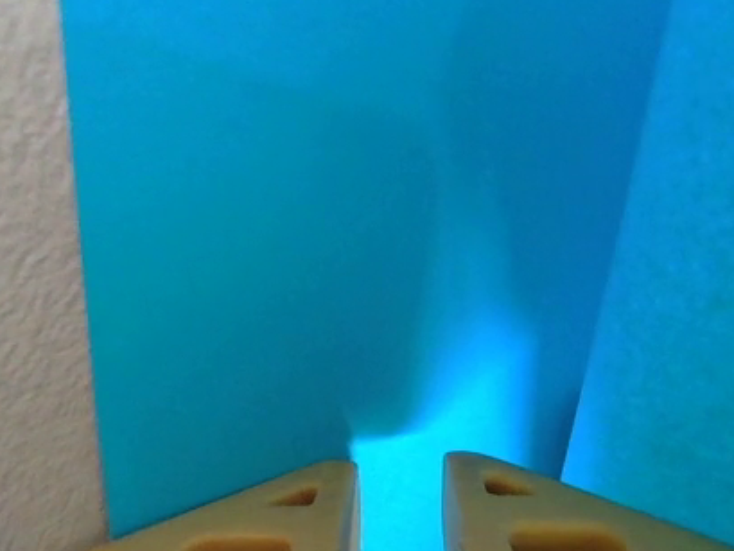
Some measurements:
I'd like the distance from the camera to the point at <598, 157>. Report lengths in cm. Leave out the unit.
8.1
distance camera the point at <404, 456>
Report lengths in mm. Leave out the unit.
90
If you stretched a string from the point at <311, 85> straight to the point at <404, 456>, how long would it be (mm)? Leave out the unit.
51
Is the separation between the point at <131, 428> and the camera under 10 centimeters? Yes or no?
yes
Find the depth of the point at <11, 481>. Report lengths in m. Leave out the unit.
0.064
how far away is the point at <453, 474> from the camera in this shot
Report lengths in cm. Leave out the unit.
8.4
